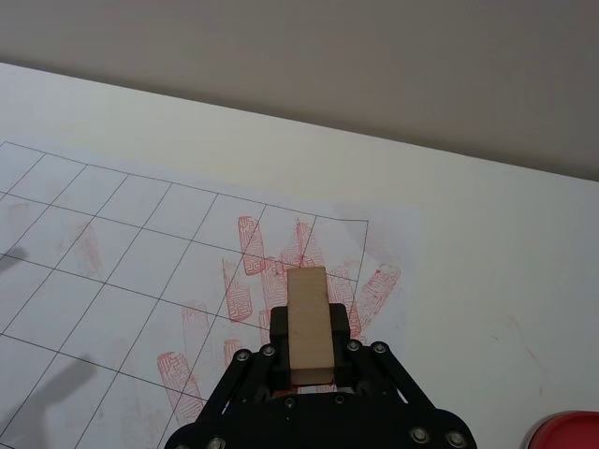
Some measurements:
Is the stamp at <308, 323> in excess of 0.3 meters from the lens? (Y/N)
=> N
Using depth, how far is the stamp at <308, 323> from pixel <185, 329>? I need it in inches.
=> 2.4 inches
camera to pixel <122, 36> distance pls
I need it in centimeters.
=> 27.3 centimeters
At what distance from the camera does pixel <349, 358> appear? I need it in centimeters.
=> 14.7 centimeters
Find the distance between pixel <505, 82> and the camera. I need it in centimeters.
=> 21.3 centimeters
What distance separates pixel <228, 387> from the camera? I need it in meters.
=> 0.133 meters
